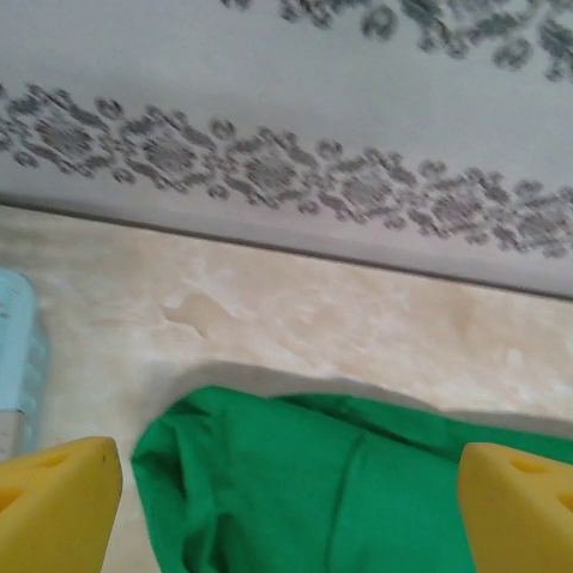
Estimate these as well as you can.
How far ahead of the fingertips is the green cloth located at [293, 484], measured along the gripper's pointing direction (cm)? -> Approximately 11.7 cm.
